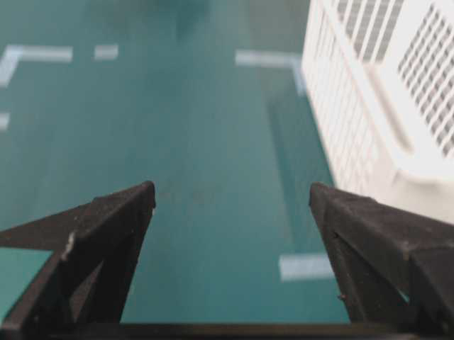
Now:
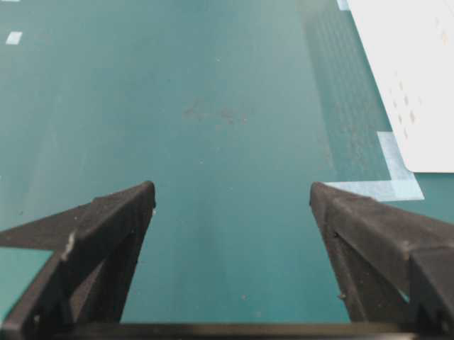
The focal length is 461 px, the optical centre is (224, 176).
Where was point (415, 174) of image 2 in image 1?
hidden
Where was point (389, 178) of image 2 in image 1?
hidden
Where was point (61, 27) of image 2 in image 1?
[48, 109]
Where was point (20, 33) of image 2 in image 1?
[10, 115]
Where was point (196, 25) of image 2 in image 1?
[171, 107]
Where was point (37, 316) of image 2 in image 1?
on the gripper
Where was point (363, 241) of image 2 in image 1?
on the gripper
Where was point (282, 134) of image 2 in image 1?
[247, 214]
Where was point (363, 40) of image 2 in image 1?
[318, 122]
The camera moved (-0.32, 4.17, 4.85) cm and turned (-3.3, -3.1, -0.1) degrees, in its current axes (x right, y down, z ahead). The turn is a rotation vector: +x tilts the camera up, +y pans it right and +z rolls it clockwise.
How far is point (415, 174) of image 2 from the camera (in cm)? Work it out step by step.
In image 1: hidden, so can't triangulate
Depth ≈ 33.6 cm
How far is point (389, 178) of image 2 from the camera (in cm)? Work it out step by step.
In image 1: hidden, so can't triangulate
Depth ≈ 33.3 cm
